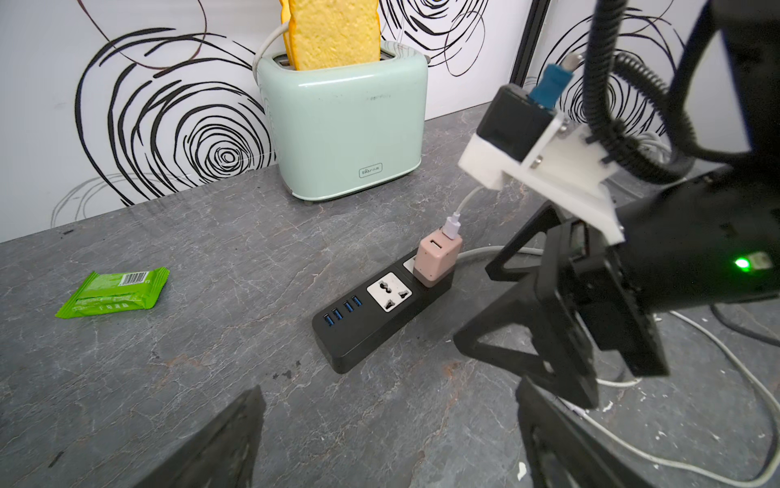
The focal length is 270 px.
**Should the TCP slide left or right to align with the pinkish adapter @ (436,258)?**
Right

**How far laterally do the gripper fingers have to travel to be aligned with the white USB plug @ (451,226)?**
5.9 cm right

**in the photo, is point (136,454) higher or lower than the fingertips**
Lower

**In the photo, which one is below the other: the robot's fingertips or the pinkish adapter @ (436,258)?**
The robot's fingertips

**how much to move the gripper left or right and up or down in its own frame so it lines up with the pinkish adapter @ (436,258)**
4.5 cm right and 3.3 cm down

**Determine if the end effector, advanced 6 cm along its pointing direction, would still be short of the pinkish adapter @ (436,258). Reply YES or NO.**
YES

